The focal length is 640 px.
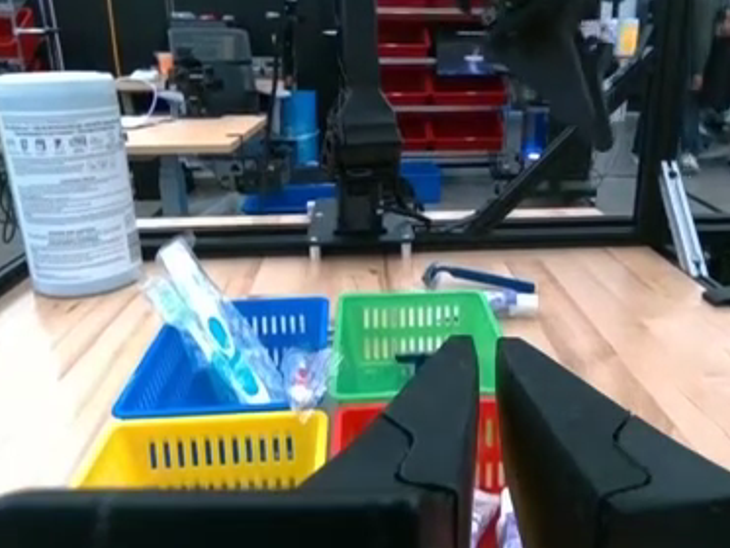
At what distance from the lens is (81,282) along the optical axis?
65.8 cm

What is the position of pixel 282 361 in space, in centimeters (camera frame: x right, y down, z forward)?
(-5.8, 6.3, 47.3)

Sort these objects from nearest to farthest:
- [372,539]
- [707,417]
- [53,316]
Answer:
[372,539] < [707,417] < [53,316]

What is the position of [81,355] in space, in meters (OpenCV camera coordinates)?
(-0.230, 0.066, 0.545)

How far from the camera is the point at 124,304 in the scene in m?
0.646

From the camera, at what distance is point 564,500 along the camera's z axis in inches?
2.71

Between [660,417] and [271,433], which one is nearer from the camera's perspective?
[271,433]

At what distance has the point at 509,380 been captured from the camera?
0.092 metres

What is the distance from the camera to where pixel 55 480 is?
1.285 feet

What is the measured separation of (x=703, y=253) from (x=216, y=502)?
2.722ft

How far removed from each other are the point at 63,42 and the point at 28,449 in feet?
13.736

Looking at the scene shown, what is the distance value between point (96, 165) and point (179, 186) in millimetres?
1896

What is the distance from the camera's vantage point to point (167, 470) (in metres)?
0.344

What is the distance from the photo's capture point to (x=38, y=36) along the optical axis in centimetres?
376.3

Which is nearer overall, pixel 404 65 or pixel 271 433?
pixel 271 433

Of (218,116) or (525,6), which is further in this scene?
(218,116)

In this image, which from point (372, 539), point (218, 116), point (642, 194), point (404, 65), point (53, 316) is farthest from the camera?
point (404, 65)

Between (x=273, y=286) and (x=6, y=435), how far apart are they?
287mm

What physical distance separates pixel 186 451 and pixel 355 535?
0.330m

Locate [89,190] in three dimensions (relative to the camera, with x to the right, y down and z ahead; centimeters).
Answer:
(-26.3, -8.1, 63.7)

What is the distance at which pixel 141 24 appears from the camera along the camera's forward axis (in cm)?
399.9

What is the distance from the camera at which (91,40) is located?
3.996m

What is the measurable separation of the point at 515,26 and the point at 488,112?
149.34 inches
